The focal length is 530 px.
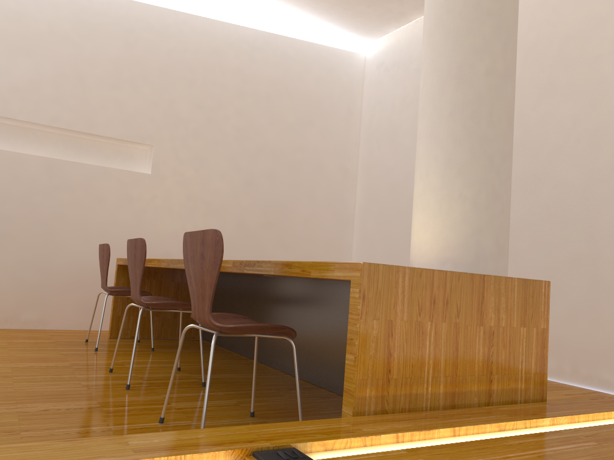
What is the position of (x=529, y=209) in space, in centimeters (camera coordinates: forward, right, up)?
(391, 164, 15)

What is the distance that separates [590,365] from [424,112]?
6.99 feet

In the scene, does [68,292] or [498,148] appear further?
[68,292]

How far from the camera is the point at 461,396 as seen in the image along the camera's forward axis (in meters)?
1.51

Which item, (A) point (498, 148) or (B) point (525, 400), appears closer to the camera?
(B) point (525, 400)

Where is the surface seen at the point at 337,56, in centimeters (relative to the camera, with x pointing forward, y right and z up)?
(580, 33, 189)

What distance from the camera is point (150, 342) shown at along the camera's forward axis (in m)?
3.98

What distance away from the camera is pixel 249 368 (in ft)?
10.5

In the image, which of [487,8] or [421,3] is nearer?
[487,8]

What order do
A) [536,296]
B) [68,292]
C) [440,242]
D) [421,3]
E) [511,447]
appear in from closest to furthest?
[511,447], [536,296], [440,242], [68,292], [421,3]

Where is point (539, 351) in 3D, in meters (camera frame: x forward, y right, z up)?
(1.69, 0.74, -0.39)

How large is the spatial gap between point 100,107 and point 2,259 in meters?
1.46

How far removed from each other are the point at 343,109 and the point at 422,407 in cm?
474

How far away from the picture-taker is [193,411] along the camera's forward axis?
2105 millimetres

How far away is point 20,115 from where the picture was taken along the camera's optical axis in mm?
4223

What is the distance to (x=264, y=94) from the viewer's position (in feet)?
17.5

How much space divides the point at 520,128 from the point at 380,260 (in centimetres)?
191

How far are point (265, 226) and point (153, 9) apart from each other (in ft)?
7.35

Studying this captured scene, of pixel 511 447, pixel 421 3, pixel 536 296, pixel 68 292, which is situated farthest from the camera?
pixel 421 3

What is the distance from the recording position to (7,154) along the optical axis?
4.17 meters

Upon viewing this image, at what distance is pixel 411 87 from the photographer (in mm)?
5237

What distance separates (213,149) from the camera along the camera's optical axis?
16.5 feet

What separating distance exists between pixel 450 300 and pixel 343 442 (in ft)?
1.87
